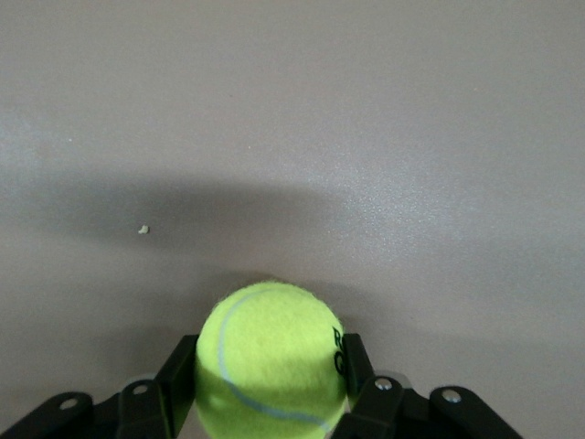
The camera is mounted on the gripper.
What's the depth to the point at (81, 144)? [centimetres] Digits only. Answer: 18.0
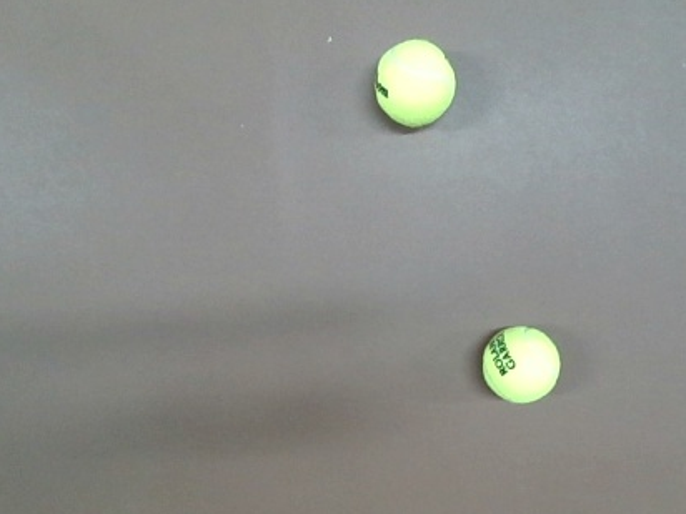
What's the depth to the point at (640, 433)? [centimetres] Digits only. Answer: 58.8
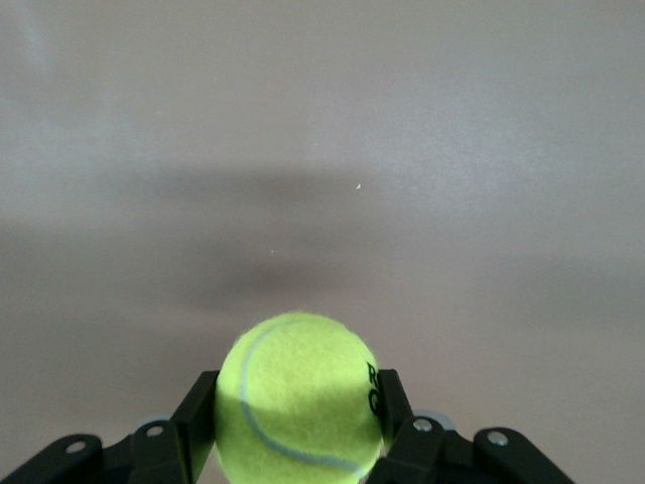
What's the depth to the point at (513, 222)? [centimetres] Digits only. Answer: 36.8
